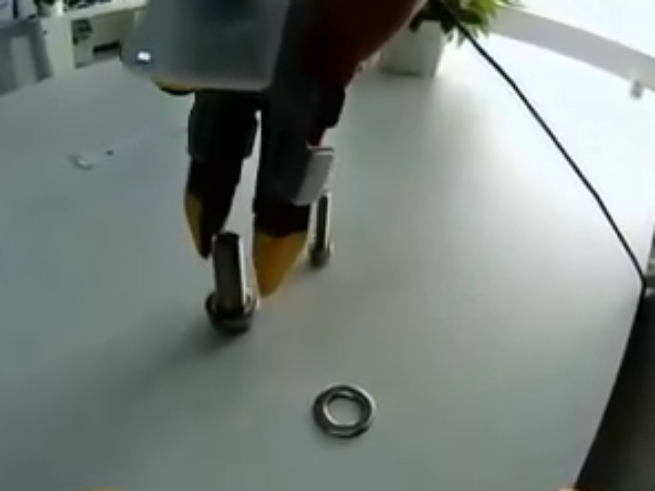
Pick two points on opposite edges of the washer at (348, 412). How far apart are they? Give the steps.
Actual size ≈ 3.6 cm
Edge pixels: (313, 412), (375, 412)
Size in the image = 375 − 313 = 62 px
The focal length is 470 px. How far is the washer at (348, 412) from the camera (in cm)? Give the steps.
Distance = focal length × actual size ÷ size in the image = 470 × 3.6 ÷ 62 = 27.3 cm
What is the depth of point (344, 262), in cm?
37.9
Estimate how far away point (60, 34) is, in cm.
262.7
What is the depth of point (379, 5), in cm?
20.7
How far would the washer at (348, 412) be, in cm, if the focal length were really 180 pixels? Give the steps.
Distance = focal length × actual size ÷ size in the image = 180 × 3.6 ÷ 62 = 10.5 cm
